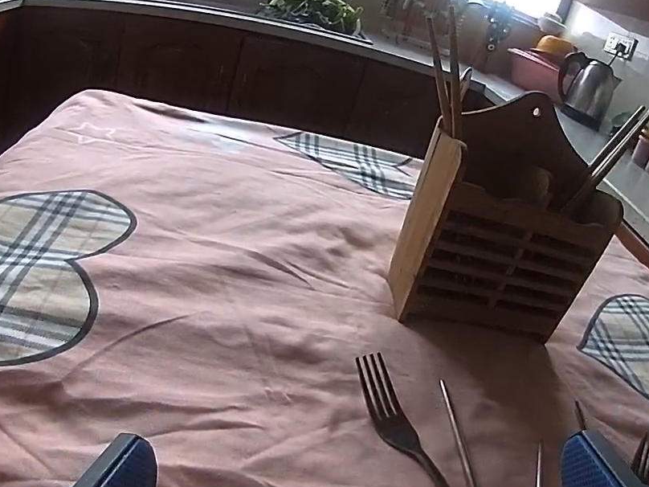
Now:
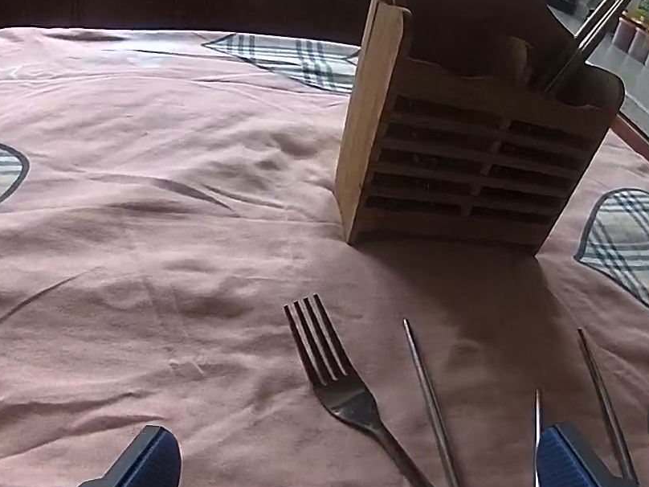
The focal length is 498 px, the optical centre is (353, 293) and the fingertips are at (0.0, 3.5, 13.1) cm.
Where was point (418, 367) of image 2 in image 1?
[450, 415]
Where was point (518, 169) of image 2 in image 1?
[535, 272]
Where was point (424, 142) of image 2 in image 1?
[465, 246]
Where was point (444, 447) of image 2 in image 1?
[468, 472]
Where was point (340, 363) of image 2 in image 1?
[392, 406]
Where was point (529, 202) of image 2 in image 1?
[542, 299]
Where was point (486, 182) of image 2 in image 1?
[509, 281]
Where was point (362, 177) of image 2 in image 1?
[416, 269]
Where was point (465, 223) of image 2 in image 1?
[490, 313]
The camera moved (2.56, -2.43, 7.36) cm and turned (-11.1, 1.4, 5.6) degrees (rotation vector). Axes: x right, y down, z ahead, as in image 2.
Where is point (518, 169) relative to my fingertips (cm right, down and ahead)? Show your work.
In image 1: (535, 272)
Lens distortion: too large to triangulate
Depth ≈ 27.4 cm
Right of the camera ≈ 9.7 cm
Down from the camera ≈ -7.3 cm
From the fingertips = (right, down, depth) − fingertips = (9.7, -7.3, 27.4) − (0.0, 3.5, 13.1) = (9.7, -10.8, 14.3) cm
Between the fingers? no
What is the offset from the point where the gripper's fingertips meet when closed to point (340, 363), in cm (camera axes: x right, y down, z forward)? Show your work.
In image 1: (392, 406)
Lens distortion: small
Corrected for the turn = (392, 406) rotated by (11.1, -1.4, -5.6) degrees = (385, 304)
Disparity in y = 304 − 363 = -59 px
Pixels from centre = 304 − 293 = 11 px
Depth = (focal length × move down − pixels from centre × move ahead) / disparity = (498 × (-2.43) − 11 × 7.36) / (-59) = (-1210.14 − 80.96) / (-59) = -1291.1 / (-59) = 21.9 cm
Right of the camera = (x − centre x) × depth / focal length = (340 − 353) × 21.9 / 498 = -0.6 cm
Down from the camera = (y − centre y) × depth / focal length = (363 − 293) × 21.9 / 498 = 3.1 cm
From the fingertips = (right, down, depth) − fingertips = (-0.6, 3.1, 21.9) − (0.0, 3.5, 13.1) = (-0.6, -0.4, 8.8) cm
Between the fingers? no
